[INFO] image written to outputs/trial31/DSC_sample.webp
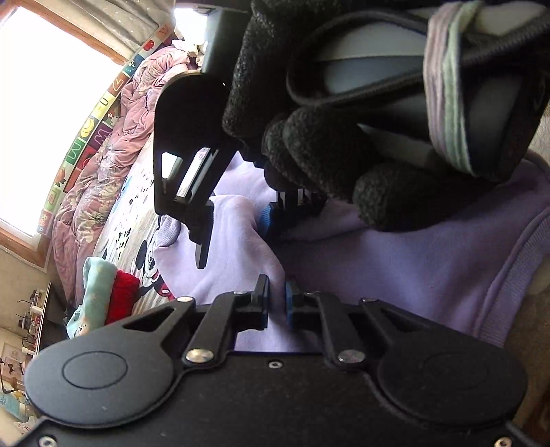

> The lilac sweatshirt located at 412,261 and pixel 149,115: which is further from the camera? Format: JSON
{"result": "pixel 149,115"}
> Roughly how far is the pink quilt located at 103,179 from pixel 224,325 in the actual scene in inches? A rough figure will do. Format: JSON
{"result_in": 57}
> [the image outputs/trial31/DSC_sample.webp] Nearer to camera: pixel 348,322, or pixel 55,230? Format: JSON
{"result": "pixel 348,322"}
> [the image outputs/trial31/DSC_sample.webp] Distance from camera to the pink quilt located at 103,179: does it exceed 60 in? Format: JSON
{"result": false}
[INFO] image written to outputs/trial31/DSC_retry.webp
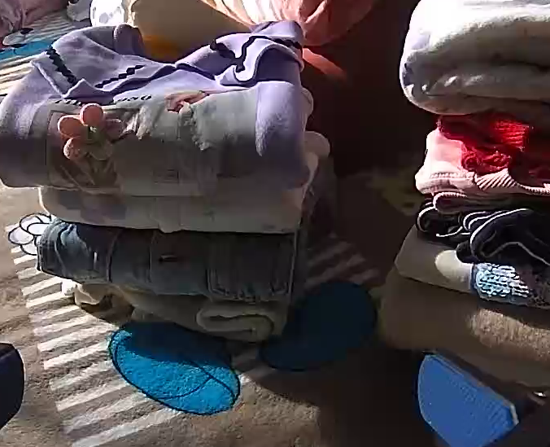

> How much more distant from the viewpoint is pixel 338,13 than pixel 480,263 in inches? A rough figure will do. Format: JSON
{"result_in": 11}
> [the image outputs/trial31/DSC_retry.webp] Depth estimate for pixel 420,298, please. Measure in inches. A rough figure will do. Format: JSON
{"result_in": 15}
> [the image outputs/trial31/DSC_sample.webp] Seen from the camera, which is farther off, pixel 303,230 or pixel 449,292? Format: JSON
{"result": "pixel 303,230"}
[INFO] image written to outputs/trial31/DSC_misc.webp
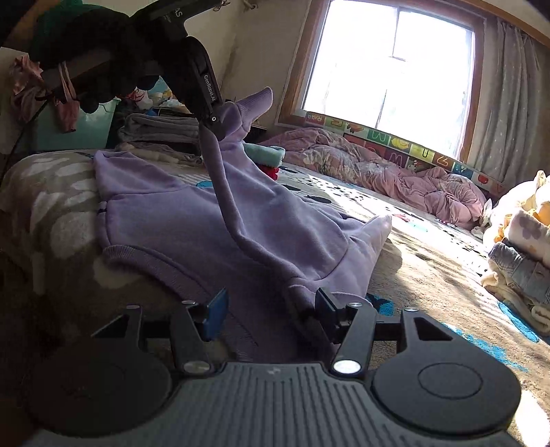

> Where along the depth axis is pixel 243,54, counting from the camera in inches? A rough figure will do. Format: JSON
{"result_in": 82}
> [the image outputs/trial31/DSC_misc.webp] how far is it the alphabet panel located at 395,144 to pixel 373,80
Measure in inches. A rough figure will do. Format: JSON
{"result_in": 23}
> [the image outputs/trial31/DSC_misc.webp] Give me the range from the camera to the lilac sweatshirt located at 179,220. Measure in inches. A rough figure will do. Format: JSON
{"result_in": 11}
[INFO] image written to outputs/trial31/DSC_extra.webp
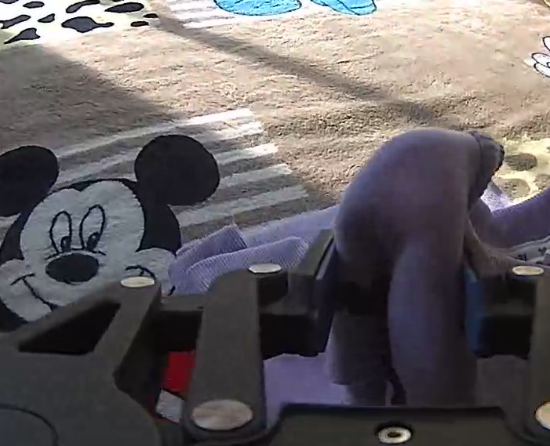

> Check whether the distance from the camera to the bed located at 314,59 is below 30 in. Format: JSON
{"result": true}
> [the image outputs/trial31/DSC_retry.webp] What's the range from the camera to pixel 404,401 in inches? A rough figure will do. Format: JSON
{"result_in": 16}
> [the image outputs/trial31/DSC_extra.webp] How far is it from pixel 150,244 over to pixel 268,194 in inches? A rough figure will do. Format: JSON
{"result_in": 3}
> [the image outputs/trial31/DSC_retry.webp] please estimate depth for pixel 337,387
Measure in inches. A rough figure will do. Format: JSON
{"result_in": 17}
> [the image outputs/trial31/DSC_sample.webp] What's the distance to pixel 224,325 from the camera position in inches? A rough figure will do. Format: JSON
{"result_in": 3}
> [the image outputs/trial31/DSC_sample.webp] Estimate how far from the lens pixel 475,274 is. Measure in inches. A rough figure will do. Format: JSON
{"result_in": 4}
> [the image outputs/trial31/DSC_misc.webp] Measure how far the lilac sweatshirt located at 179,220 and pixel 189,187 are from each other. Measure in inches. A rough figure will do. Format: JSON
{"result_in": 5}
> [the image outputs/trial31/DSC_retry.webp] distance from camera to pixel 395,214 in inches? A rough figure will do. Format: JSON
{"result_in": 23}
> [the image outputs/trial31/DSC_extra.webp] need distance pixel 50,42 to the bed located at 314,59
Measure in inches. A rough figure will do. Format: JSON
{"result_in": 10}
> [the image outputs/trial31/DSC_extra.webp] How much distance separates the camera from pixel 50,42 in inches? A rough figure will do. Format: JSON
{"result_in": 20}
